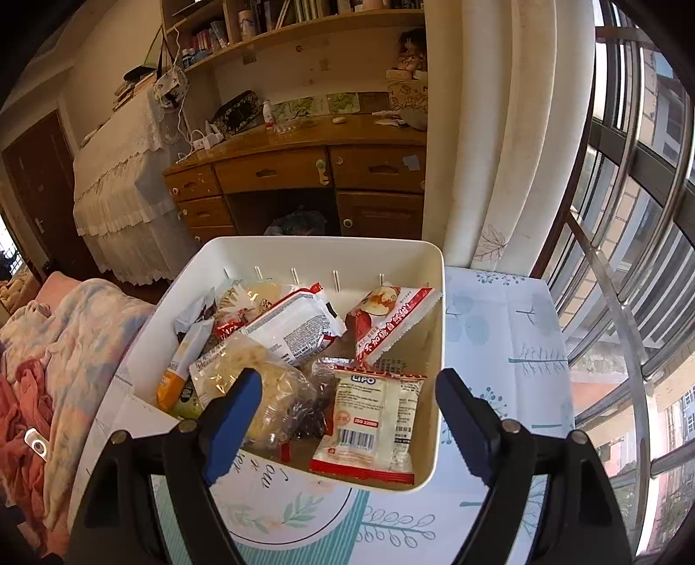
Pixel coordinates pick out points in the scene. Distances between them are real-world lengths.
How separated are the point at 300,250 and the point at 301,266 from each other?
0.092 feet

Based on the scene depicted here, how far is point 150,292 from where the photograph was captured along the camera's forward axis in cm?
141.7

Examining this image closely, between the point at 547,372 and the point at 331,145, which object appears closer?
the point at 547,372

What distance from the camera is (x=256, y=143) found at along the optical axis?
822 mm

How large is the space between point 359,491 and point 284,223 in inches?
50.59

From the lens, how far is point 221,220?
1.065m

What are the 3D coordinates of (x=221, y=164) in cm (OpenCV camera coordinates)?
(-48.4, -51.5, 83.4)

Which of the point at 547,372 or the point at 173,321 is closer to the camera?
the point at 547,372

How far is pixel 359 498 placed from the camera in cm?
19.6

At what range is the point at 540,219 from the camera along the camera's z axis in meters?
0.254

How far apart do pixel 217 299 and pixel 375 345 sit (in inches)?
8.92

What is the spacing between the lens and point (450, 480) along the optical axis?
19.5 cm

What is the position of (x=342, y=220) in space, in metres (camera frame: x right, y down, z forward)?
(-0.020, -0.280, 0.913)

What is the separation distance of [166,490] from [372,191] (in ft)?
2.891

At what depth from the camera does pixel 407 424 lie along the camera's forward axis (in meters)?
0.164

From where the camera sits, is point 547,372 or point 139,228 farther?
point 139,228

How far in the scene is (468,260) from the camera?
14.28 inches
